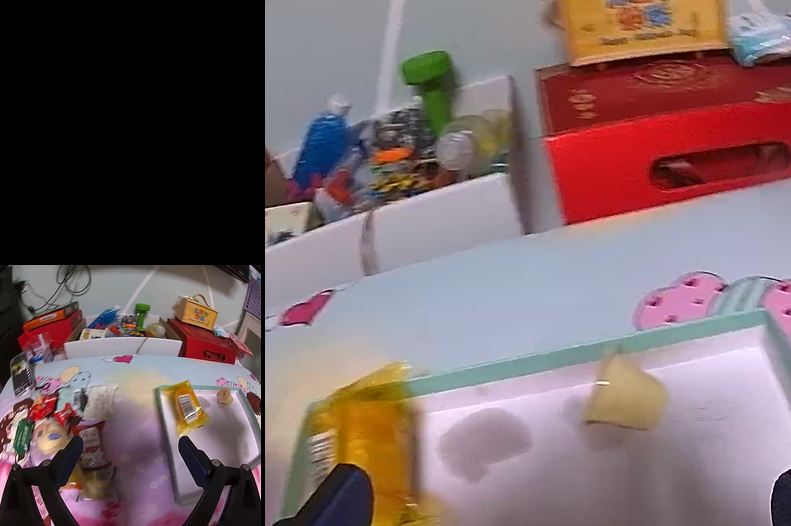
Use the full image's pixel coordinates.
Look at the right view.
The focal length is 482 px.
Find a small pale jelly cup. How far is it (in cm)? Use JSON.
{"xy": [627, 398], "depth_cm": 24.0}
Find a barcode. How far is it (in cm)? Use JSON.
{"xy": [322, 453], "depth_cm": 22.7}
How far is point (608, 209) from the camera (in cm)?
45.4
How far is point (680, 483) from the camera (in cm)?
23.2
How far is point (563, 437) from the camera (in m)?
0.265
